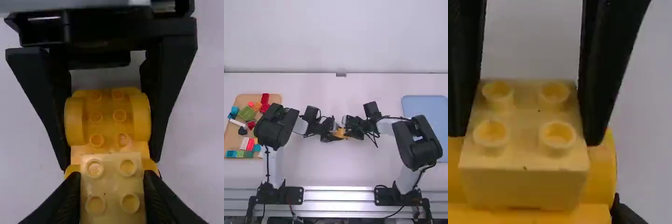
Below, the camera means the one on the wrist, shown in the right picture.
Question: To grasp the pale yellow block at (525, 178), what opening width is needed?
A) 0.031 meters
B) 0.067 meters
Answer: A

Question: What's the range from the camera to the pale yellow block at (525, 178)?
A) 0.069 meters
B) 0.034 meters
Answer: A

